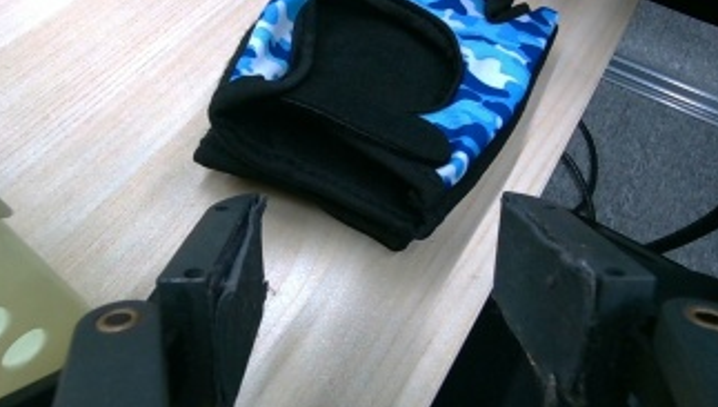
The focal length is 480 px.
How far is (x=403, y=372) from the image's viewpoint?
0.122 m

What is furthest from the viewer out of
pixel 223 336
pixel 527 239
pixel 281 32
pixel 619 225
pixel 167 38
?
pixel 619 225

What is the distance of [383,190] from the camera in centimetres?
13.5

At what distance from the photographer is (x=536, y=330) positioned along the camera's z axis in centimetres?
8.4

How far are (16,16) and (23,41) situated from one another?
0.61 inches

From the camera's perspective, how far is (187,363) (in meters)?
0.065

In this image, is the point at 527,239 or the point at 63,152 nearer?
the point at 527,239

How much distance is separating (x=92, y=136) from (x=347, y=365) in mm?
109

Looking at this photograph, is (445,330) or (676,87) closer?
(445,330)

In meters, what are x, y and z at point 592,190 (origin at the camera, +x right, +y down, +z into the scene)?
(0.420, -0.024, 0.880)

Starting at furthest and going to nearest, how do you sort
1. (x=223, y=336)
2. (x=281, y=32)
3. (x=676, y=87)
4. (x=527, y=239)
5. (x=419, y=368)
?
(x=676, y=87), (x=281, y=32), (x=419, y=368), (x=527, y=239), (x=223, y=336)

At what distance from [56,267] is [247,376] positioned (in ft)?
0.204

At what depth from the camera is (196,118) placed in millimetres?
159

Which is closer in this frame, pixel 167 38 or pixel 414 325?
pixel 414 325

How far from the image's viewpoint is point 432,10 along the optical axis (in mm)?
170

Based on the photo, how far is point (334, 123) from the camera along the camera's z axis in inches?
5.18

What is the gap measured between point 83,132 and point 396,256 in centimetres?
10.9

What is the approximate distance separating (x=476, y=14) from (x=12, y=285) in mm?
160

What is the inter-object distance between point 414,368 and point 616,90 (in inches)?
41.53

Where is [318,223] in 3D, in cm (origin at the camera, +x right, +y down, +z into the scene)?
(-1.2, 0.6, 14.2)

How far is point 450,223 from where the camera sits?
14.4 centimetres

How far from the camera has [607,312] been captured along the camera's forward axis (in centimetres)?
7.0

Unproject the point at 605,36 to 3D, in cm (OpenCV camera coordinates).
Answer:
(9.6, -6.5, 19.0)
